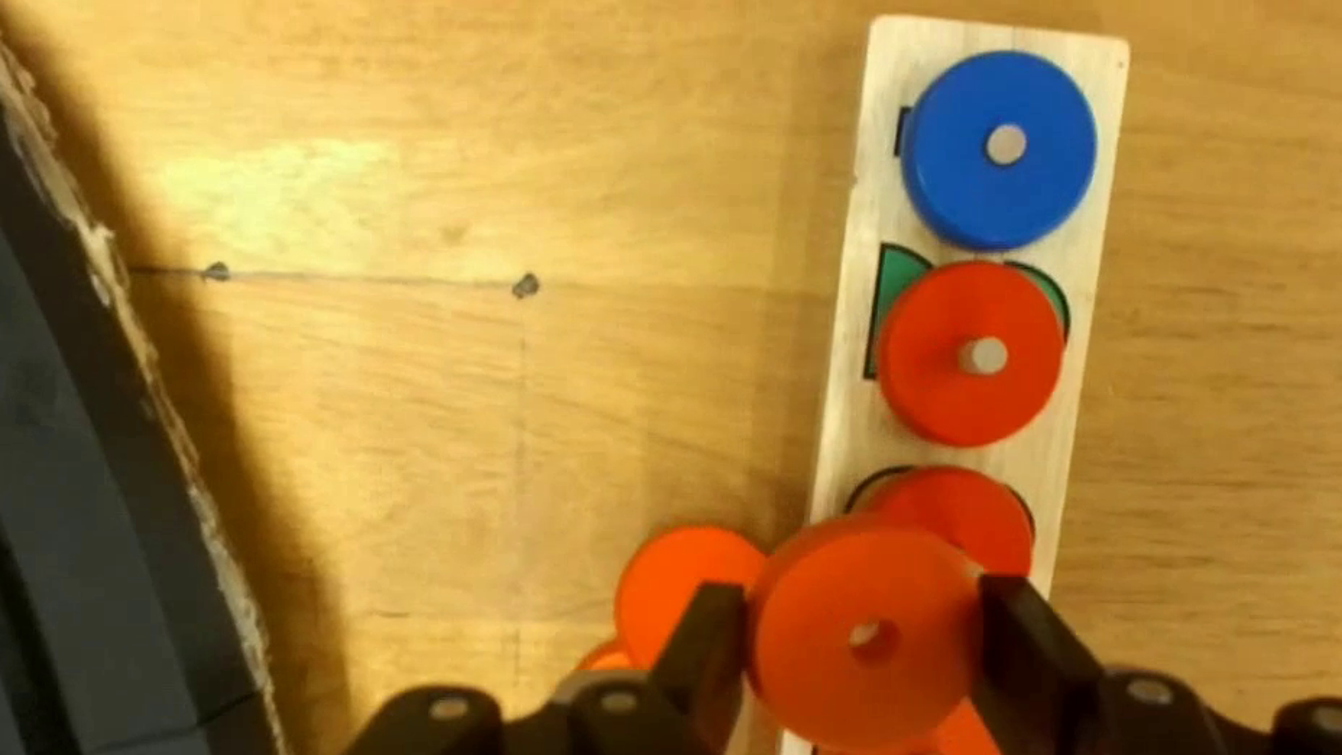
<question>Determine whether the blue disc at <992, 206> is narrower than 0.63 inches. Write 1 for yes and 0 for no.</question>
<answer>0</answer>
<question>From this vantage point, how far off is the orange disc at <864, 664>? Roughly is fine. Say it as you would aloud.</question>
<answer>Six inches</answer>
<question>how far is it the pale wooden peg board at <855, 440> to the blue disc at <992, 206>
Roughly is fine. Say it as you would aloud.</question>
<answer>Two inches</answer>
